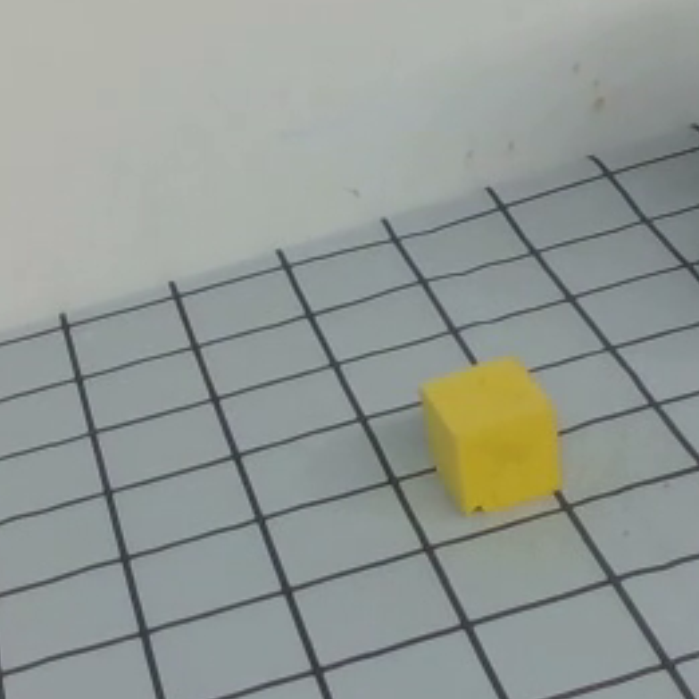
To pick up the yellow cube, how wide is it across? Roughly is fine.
0.04 m
